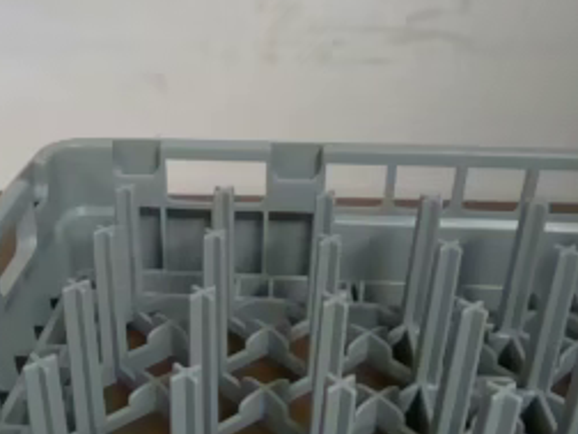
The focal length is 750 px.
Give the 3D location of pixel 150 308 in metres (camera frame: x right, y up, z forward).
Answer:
(-0.084, -0.055, 0.437)

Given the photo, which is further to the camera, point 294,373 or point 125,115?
point 125,115

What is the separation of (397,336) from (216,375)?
110 mm

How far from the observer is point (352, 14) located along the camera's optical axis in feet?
1.895

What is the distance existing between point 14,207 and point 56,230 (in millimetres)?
70

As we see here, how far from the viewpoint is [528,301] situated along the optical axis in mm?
458

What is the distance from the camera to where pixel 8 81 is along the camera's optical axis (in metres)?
0.588

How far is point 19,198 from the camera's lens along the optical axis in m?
0.371

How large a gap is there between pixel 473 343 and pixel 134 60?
0.375 meters

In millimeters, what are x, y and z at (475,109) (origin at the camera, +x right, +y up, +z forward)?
(141, 82, 610)

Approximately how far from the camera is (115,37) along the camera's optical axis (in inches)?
22.73

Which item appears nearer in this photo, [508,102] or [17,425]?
[17,425]

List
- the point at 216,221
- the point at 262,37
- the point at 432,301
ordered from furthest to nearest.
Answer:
the point at 262,37 → the point at 216,221 → the point at 432,301

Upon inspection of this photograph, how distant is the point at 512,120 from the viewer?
0.614 meters

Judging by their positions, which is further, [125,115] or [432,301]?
[125,115]

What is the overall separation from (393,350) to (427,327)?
3.9 cm

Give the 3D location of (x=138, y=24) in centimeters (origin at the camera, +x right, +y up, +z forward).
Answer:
(-11.7, 14.8, 57.3)

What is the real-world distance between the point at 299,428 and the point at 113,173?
0.198 meters

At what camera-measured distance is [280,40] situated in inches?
22.93

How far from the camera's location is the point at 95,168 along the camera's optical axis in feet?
1.467

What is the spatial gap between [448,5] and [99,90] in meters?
0.272

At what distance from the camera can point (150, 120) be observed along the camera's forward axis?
60.6 centimetres

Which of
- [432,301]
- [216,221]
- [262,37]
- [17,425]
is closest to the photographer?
[17,425]
